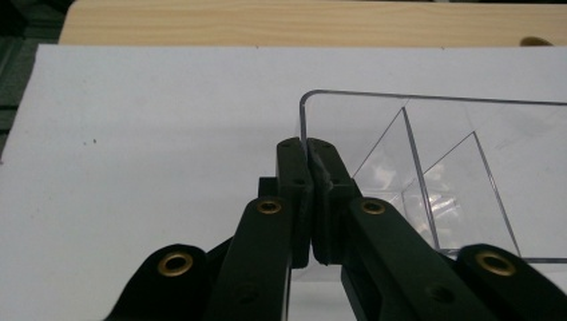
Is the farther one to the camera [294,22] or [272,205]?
[294,22]

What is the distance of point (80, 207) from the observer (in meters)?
0.213

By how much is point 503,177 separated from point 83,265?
0.338 meters

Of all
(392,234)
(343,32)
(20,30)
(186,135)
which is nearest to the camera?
(392,234)

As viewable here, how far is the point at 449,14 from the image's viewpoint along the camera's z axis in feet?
1.158

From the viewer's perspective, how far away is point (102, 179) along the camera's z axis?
222 millimetres

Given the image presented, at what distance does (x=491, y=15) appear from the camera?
0.358 meters

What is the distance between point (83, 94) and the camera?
250 mm

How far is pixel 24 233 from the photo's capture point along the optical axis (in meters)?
0.202

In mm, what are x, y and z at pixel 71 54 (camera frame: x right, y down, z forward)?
(-196, -99, 267)

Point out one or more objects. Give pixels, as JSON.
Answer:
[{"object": "clear box", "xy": [428, 167]}]

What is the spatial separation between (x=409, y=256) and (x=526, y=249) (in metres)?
0.243

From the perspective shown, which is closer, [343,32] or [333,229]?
[333,229]

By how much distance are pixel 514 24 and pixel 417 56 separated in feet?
0.544

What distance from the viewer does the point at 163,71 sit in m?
0.266

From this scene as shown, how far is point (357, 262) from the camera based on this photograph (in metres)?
0.074

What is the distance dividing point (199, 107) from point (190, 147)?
0.039m

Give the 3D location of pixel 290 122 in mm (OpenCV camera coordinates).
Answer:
(6, -34, 255)
